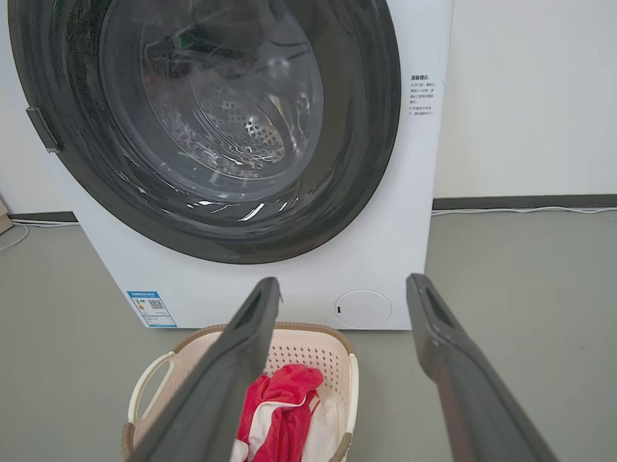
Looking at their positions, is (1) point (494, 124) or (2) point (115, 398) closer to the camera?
(2) point (115, 398)

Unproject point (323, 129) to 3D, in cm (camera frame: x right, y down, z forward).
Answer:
(2.3, -14.7, 47.3)

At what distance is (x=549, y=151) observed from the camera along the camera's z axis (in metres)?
0.99

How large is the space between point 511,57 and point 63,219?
1.79 meters

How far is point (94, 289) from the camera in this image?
3.305ft

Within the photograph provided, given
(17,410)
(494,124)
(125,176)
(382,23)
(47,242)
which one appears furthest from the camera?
(47,242)

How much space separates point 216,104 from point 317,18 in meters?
0.21

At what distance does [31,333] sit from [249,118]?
86.0 cm

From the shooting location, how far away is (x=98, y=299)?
0.96 m

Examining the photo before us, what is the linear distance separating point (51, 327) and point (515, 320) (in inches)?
46.18

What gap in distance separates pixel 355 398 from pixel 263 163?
0.39 meters

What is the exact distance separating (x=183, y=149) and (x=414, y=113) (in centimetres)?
37.3

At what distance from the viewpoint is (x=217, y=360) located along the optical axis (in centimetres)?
7.6

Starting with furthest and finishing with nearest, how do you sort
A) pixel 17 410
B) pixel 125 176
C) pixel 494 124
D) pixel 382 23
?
1. pixel 494 124
2. pixel 17 410
3. pixel 125 176
4. pixel 382 23

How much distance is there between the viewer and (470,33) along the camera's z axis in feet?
2.81

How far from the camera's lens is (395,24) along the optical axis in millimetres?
393

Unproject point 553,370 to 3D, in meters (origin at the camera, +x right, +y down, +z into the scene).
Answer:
(0.463, 0.264, 0.540)

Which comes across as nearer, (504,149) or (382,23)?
(382,23)

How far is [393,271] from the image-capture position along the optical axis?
599 mm

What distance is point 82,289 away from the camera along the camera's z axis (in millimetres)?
1017

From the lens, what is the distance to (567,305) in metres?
0.66

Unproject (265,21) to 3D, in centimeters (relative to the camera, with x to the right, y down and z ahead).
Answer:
(-5.5, -27.4, 44.0)
